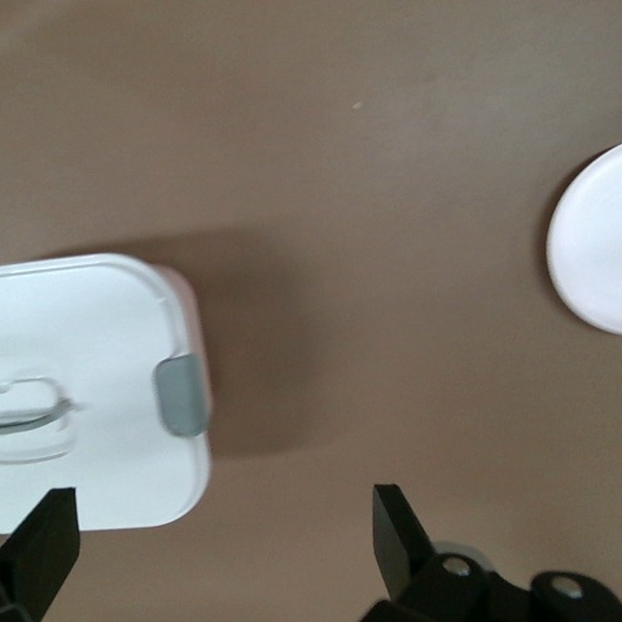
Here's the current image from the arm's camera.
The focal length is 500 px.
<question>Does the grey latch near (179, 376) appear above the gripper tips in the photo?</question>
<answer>Yes.</answer>
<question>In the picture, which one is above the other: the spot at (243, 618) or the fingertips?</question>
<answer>The fingertips.</answer>
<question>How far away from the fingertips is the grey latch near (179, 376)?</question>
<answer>About 0.236 m.</answer>
